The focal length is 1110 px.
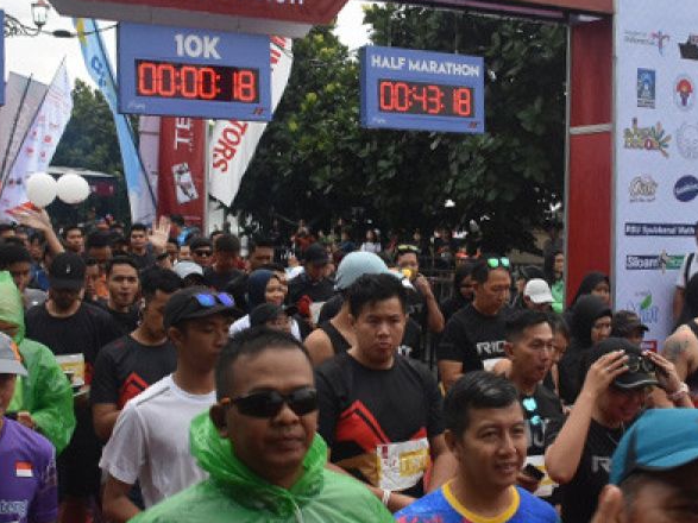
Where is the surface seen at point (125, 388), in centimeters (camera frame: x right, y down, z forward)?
(-110, 63, 566)

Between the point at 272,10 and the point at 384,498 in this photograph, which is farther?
the point at 272,10

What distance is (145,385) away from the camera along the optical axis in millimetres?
5612

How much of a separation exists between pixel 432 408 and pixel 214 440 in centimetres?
219

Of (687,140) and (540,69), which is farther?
(540,69)

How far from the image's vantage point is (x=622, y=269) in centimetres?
1186

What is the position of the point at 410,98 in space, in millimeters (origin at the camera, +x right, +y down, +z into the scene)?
(671, -1760, 12019)

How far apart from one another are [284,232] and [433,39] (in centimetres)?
834

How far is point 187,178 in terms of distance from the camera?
1860 centimetres

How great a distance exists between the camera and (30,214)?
866 centimetres

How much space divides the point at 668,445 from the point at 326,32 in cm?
2583

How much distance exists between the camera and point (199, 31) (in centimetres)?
1073

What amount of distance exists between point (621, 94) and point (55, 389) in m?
8.03

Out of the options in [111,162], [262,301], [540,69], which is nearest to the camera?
[262,301]

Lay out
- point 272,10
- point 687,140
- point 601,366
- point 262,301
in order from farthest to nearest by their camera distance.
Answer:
point 687,140 → point 272,10 → point 262,301 → point 601,366

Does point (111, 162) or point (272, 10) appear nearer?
point (272, 10)

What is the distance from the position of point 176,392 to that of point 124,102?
6473 millimetres

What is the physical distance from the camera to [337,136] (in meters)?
21.2

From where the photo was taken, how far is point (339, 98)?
22.7 meters

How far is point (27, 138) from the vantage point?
67.7 ft

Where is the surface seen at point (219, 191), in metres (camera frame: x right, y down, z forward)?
(-2.27, -1.23, 20.10)

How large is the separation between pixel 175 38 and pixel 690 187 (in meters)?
5.84

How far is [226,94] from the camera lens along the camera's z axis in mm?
10987
